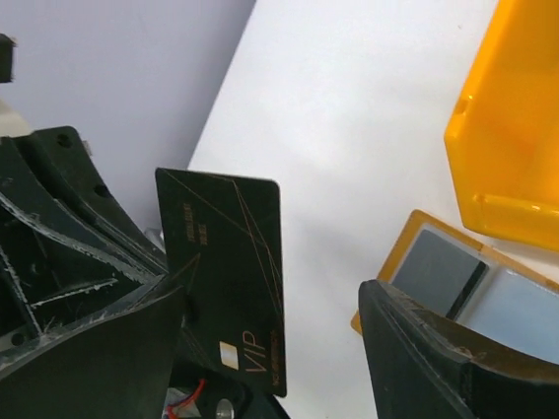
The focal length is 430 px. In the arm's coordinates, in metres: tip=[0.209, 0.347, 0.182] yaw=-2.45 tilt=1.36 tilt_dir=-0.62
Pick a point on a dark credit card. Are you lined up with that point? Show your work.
Dark credit card: pixel (220, 209)
Going straight down, the gripper lands at: (269, 286)
Offset right in the image: about -0.004 m
Offset up in the image: about 0.025 m
Image right, in the arm's axes = (cos(yaw), sin(yaw)) = (cos(-2.45), sin(-2.45)) = (-0.770, -0.638)
Image up, in the arm's axes = (-sin(yaw), cos(yaw)) = (0.638, -0.770)
Move = offset right * image right + offset up * image up = -0.004 * (-0.770, -0.638) + 0.025 * (0.638, -0.770) = (0.019, -0.017) m
New position = tip + move = (0.209, 0.347) + (0.019, -0.017) = (0.228, 0.330) m
Length of the move = sqrt(0.019^2 + (-0.017)^2) = 0.025 m
Lined up (within 0.02 m)? 0.025 >= 0.02, so no
